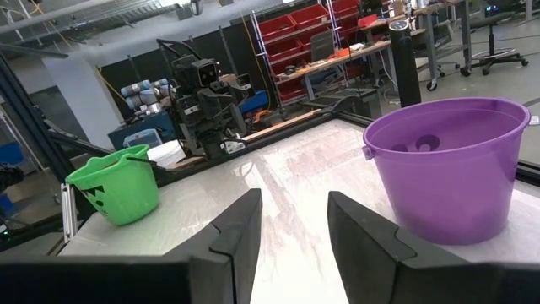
Operator: How far must I translate sideways so my jaws align with the purple bucket near (443, 143)? A rough figure will do.
Robot: right: 21 cm
Operator: Does the TCP fall short of the purple bucket near (443, 143) after 15 cm along its heading? True or false?
Robot: true
